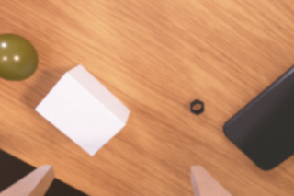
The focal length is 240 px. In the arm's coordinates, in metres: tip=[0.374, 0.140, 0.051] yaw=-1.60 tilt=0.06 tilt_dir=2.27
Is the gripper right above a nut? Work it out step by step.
Nut: at (199, 111)
Where the gripper would land: (136, 118)
Gap right in the image ~ 0.062 m
Gap up in the image ~ 0.011 m
Image right, in the arm's axes = (cos(yaw), sin(yaw)) = (cos(-1.60), sin(-1.60)) = (-0.029, -1.000)
Image up, in the arm's axes = (-sin(yaw), cos(yaw)) = (1.000, -0.029)
Move = gap right * image right + gap up * image up = 0.062 * (-0.029, -1.000) + 0.011 * (1.000, -0.029) = (0.009, -0.062) m
New position = tip + move = (0.374, 0.140) + (0.009, -0.062) = (0.383, 0.078) m
Length of the move = sqrt(0.009**2 + (-0.062)**2) = 0.063 m
Lined up (within 0.02 m)? 0.063 >= 0.02, so no
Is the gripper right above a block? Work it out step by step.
Block: at (84, 109)
Where the gripper would land: (136, 118)
Gap right in the image ~ -0.040 m
Gap up in the image ~ 0.022 m
Image right, in the arm's axes = (cos(yaw), sin(yaw)) = (cos(-1.60), sin(-1.60)) = (-0.029, -1.000)
Image up, in the arm's axes = (-sin(yaw), cos(yaw)) = (1.000, -0.029)
Move = gap right * image right + gap up * image up = -0.040 * (-0.029, -1.000) + 0.022 * (1.000, -0.029) = (0.023, 0.039) m
New position = tip + move = (0.374, 0.140) + (0.023, 0.039) = (0.397, 0.179) m
Length of the move = sqrt(0.023**2 + 0.039**2) = 0.045 m
Lined up (within 0.02 m)? 0.045 >= 0.02, so no
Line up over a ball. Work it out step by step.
Ball: at (11, 57)
Where the gripper would land: (136, 118)
Gap right in the image ~ -0.092 m
Gap up in the image ~ 0.064 m
Image right, in the arm's axes = (cos(yaw), sin(yaw)) = (cos(-1.60), sin(-1.60)) = (-0.029, -1.000)
Image up, in the arm's axes = (-sin(yaw), cos(yaw)) = (1.000, -0.029)
Move = gap right * image right + gap up * image up = -0.092 * (-0.029, -1.000) + 0.064 * (1.000, -0.029) = (0.067, 0.090) m
New position = tip + move = (0.374, 0.140) + (0.067, 0.090) = (0.441, 0.230) m
Length of the move = sqrt(0.067**2 + 0.090**2) = 0.112 m
Already lined up (within 0.02 m)? 0.112 >= 0.02, so no
